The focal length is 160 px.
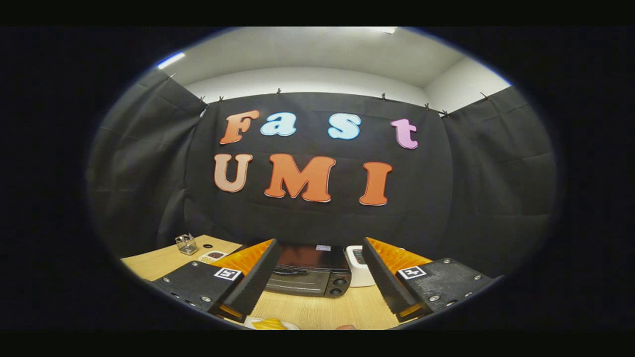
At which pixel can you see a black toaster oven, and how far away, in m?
(310, 272), 0.408 m

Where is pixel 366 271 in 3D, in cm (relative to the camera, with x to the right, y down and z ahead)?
(16.0, 37.4, 47.4)

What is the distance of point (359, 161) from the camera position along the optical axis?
0.996 m

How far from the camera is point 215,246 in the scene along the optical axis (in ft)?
2.394

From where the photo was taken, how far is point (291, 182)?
98.7 centimetres

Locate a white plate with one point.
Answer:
[249, 323]

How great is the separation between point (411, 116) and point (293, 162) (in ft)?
3.377

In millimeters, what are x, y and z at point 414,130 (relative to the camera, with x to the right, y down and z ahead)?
(715, -449, 1020)

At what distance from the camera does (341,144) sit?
100.9 centimetres

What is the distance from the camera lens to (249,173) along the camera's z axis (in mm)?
1005

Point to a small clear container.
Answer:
(185,244)

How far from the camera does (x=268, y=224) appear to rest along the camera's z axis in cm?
96.9

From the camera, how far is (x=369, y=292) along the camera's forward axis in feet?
1.476

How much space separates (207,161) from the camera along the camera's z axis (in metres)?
1.027

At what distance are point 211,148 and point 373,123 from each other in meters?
1.281

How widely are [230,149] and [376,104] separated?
1194 millimetres

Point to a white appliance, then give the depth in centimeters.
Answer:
[358, 267], 47.8 centimeters

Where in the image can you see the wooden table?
(317, 310)

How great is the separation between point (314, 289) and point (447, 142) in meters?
1.502
